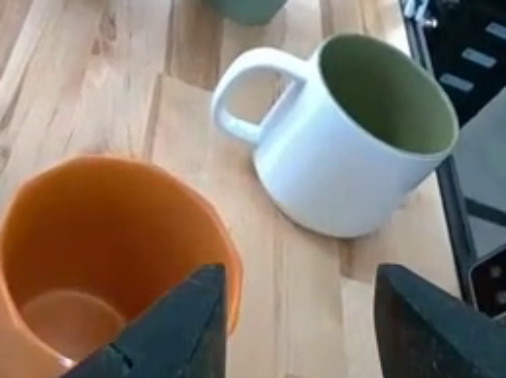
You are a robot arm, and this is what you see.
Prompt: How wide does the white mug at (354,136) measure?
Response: 4.7 inches.

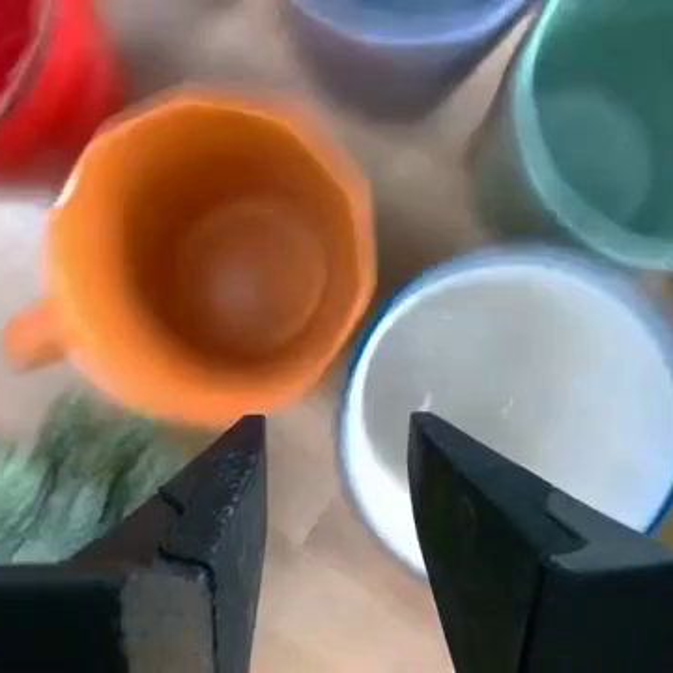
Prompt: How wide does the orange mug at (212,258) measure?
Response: 3.3 inches.

